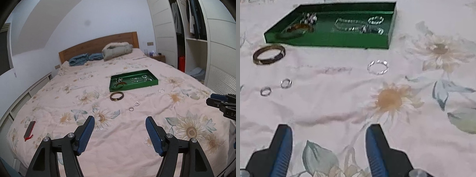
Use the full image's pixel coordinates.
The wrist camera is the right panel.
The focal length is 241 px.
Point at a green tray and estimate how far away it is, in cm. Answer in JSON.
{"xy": [387, 38], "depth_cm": 47.0}
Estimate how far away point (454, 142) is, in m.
0.26
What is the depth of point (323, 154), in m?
0.29
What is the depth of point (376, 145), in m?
0.10
